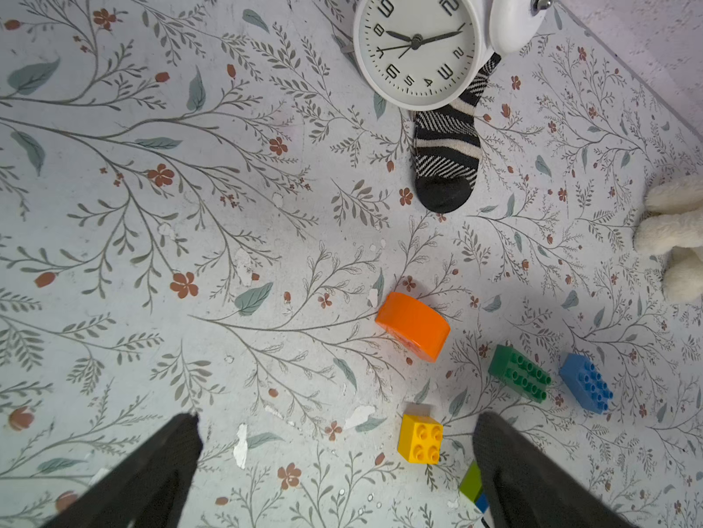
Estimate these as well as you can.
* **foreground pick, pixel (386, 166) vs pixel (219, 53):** pixel (219, 53)
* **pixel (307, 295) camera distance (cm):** 25
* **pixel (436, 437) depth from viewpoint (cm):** 27
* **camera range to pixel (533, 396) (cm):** 32
